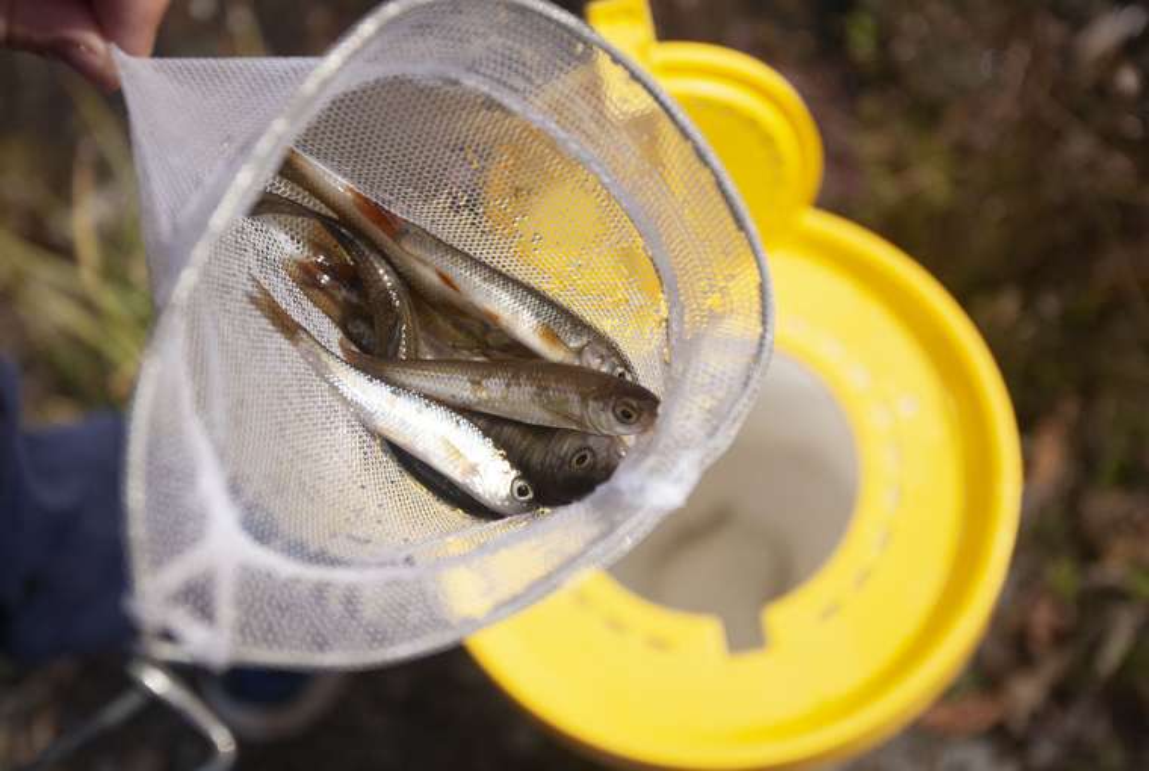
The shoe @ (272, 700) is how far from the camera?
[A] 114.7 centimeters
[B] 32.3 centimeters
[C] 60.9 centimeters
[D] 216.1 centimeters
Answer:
C
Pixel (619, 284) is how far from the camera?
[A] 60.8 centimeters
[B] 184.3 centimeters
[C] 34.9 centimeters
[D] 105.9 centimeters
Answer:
C
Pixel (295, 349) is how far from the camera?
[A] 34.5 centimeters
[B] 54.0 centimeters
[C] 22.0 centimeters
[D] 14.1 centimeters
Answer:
A
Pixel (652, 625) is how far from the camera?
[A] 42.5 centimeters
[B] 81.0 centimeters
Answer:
A
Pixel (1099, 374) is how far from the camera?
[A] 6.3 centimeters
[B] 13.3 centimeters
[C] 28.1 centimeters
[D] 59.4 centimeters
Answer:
D
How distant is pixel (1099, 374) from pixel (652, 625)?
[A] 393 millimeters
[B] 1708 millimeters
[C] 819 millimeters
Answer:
A
